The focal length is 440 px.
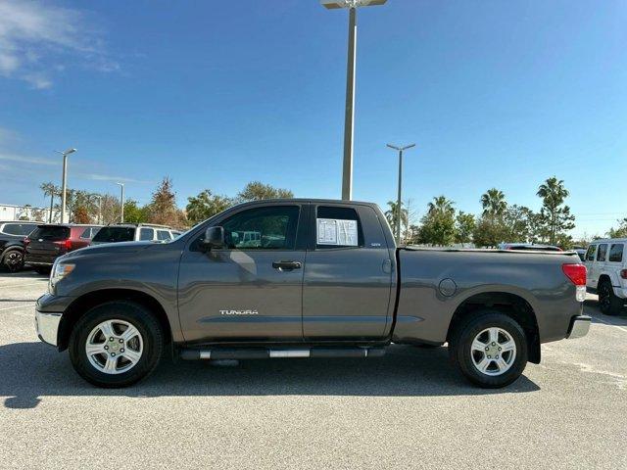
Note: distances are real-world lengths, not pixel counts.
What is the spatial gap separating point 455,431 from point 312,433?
1154 millimetres

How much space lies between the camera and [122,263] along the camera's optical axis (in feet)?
14.0

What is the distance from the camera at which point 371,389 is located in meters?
4.45

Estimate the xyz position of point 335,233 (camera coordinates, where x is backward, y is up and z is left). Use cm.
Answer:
(-456, 2, -23)

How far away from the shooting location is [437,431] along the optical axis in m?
3.52

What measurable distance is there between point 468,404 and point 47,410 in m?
3.72

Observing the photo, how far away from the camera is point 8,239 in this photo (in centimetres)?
1473

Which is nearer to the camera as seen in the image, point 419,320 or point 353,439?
point 353,439

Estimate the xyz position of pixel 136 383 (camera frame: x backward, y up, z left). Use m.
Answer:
(-4.30, -1.46, 1.73)

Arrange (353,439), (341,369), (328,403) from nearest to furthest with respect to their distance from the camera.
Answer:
(353,439)
(328,403)
(341,369)

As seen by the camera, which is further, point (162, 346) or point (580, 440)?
point (162, 346)

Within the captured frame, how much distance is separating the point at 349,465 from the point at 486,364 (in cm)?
221

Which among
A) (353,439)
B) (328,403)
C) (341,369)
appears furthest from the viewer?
(341,369)

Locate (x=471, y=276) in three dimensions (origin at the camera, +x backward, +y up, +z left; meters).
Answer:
(-4.50, -0.43, -1.62)

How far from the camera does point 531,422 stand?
374 centimetres

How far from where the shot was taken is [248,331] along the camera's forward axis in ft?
14.1

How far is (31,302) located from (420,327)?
8324 mm

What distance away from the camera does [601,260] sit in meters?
11.3

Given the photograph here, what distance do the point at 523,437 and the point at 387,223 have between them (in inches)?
89.2

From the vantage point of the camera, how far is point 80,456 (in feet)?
9.79

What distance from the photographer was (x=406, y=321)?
4.48 m

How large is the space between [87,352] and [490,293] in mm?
4090
